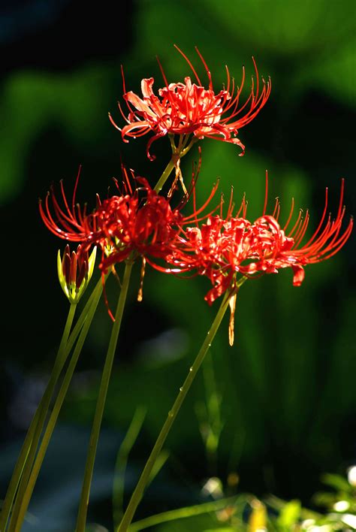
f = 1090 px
Can you estimate how far point <167, 119> is from the red spider lily located at <257, 246> in m?
0.133 metres.

Estimate depth: the red spider lily located at <257, 246>. Answer in m.
0.906 metres.

From the camera, how far is point <167, 119> in m?
0.929 metres.

Depth of point <239, 241> from the viewer in m?
0.900 metres.

Point <239, 241> from point <152, 213>, distance in m?
0.083 metres.

Find the depth of point <64, 256>. Answer in m.
0.908 metres.

I'd like the distance from the camera to point <152, 213>. Answer in m.
0.865 metres.

